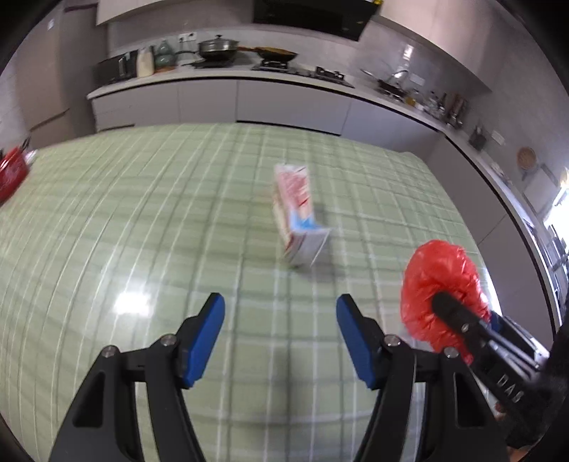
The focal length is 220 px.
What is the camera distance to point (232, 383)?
0.14 metres

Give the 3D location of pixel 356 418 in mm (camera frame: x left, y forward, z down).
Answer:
(-64, 126, 145)

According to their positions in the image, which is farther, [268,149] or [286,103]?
[286,103]

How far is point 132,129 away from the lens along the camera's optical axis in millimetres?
351

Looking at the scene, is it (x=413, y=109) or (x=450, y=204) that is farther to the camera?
(x=413, y=109)

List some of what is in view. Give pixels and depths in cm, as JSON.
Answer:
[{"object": "carton", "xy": [297, 213], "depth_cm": 17.7}, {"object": "green checked desk", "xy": [142, 231], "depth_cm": 20.6}]

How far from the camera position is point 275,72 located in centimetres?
108.7

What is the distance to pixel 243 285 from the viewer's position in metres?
0.19

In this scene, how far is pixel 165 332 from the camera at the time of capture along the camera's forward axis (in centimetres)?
15.1

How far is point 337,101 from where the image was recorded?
46.62 inches

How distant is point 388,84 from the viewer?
123.3 centimetres

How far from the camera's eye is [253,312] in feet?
0.58

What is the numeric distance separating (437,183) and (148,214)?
55.4cm

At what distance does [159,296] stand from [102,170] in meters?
0.27

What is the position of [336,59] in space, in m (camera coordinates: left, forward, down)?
(-0.488, 1.292, -1.528)

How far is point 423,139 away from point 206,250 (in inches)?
72.64

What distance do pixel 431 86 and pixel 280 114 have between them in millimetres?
1581

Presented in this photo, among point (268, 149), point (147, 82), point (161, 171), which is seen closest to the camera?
point (161, 171)
